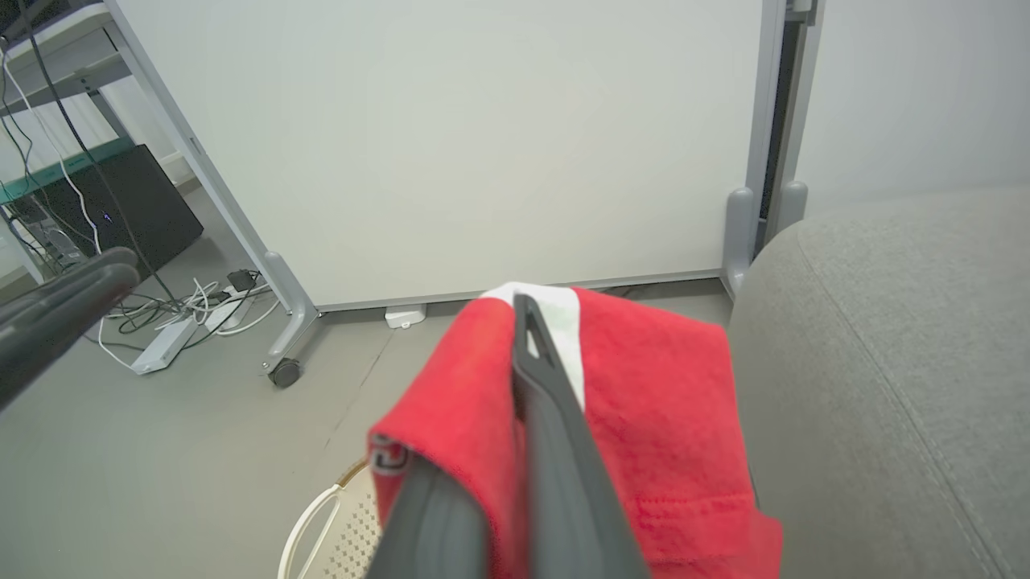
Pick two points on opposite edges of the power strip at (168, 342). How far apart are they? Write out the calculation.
Actual size ≈ 21.6 cm
Edges: (141, 374), (191, 316)
Size in pixels = sqrt((191 - 141)^2 + (374 - 316)^2) = 77 px
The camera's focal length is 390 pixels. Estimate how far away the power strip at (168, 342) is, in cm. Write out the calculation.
Depth = focal length * actual size / size in pixels = 390 * 21.6 / 77 = 109.4 cm
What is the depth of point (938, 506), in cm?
18.2
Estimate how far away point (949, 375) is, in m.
0.215
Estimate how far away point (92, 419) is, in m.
0.918
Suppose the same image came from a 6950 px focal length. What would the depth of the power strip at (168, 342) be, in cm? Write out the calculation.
Depth = focal length * actual size / size in pixels = 6950 * 21.6 / 77 = 1949.6 cm
